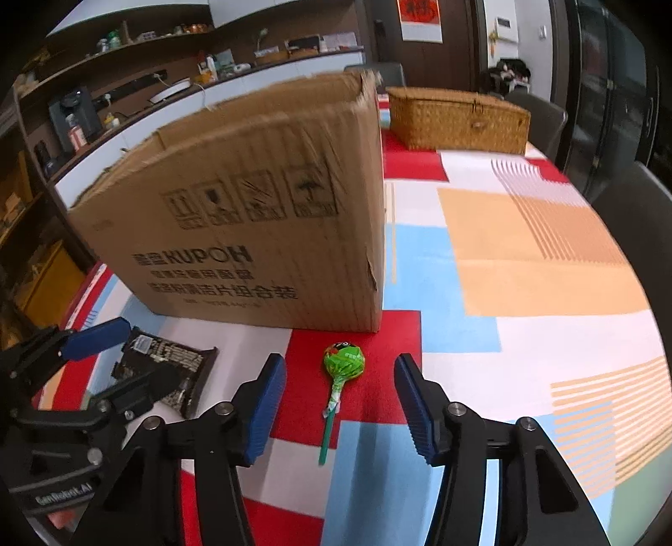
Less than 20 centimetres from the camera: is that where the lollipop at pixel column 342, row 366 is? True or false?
True.
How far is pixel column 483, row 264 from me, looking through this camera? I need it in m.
0.205 metres.
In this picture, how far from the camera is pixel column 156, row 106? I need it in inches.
30.1 inches.
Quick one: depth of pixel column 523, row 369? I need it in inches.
5.6 inches.
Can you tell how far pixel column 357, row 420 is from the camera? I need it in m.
0.144 metres.
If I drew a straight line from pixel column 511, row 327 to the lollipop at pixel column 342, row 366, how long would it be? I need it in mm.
130 millimetres.
